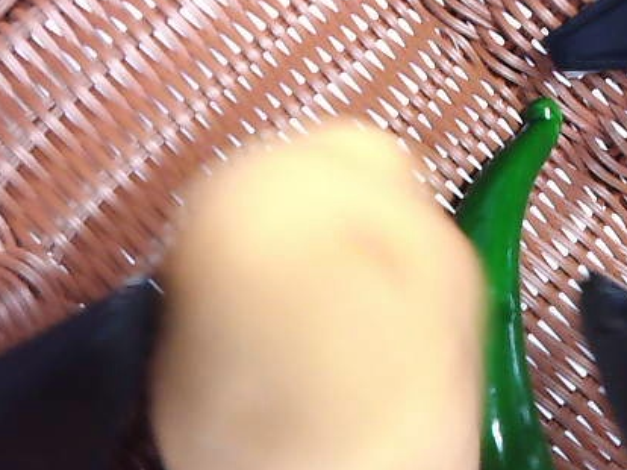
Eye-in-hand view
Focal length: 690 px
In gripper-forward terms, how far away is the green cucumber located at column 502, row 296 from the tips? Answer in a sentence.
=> The fingertips would draw level with the green cucumber located at column 502, row 296 after a forward move of 1.6 cm.
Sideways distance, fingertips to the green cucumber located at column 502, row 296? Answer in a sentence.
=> The horizontal offset in the image from the tool tip to the green cucumber located at column 502, row 296 is 2.9 cm to the right.
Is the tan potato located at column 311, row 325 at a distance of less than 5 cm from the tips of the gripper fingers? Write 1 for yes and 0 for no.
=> 1
